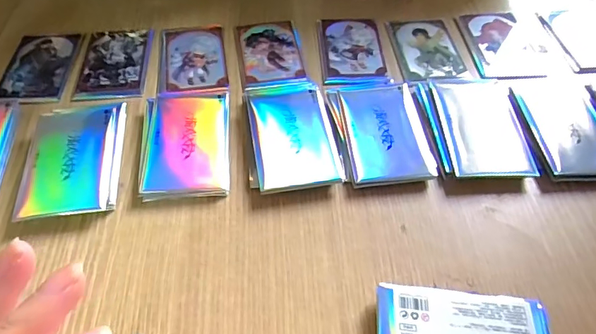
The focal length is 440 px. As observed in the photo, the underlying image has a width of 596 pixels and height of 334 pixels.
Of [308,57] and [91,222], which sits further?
[308,57]

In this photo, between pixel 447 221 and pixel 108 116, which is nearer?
pixel 447 221

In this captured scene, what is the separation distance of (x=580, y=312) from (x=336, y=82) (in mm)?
244

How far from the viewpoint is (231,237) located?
296 mm

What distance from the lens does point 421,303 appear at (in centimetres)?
25.7

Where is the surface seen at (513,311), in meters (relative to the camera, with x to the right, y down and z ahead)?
(0.125, 0.084, 0.256)

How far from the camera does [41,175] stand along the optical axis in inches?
12.27

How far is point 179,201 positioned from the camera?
0.312 metres

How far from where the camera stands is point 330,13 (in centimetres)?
45.9

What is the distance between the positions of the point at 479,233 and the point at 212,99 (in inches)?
8.91

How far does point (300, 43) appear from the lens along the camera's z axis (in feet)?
1.390

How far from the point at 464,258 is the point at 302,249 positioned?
0.105 meters

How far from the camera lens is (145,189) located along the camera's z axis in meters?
0.313

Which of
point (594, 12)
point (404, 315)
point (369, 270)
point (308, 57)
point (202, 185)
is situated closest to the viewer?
point (404, 315)

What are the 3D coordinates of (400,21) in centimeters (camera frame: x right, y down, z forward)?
(10.3, -14.6, 44.5)

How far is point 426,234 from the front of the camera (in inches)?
11.74

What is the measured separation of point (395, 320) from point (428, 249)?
2.43 inches

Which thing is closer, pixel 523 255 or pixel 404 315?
pixel 404 315

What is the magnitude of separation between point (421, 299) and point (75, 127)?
0.275 metres

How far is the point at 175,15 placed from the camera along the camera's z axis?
1.492 feet

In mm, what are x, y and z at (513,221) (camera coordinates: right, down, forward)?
(149, 38, 307)

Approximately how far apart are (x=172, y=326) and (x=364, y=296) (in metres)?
0.116

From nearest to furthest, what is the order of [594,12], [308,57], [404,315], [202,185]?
[404,315]
[202,185]
[308,57]
[594,12]
